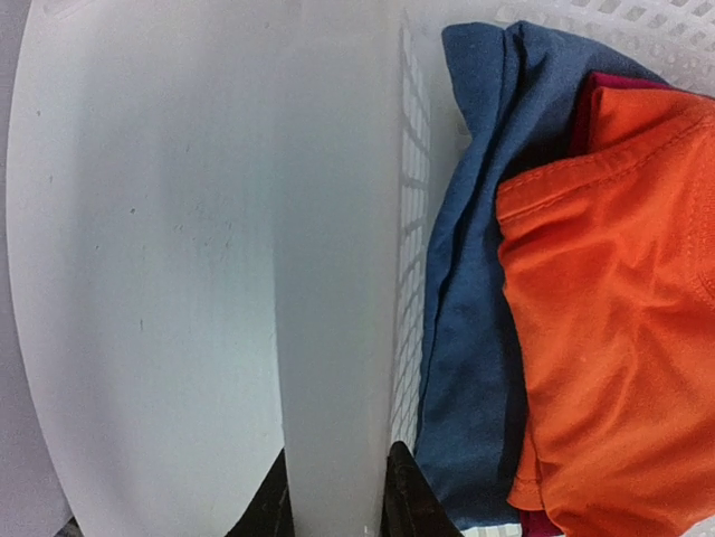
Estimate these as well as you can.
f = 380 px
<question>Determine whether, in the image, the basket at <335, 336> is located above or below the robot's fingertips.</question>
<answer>Above.</answer>
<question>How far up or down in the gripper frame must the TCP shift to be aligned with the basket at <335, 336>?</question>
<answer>Up 5.2 cm.</answer>
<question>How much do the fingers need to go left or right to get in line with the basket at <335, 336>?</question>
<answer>Left 0.1 cm.</answer>
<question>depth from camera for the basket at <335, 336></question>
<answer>5.9 cm.</answer>
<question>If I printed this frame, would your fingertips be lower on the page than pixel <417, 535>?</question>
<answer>No.</answer>
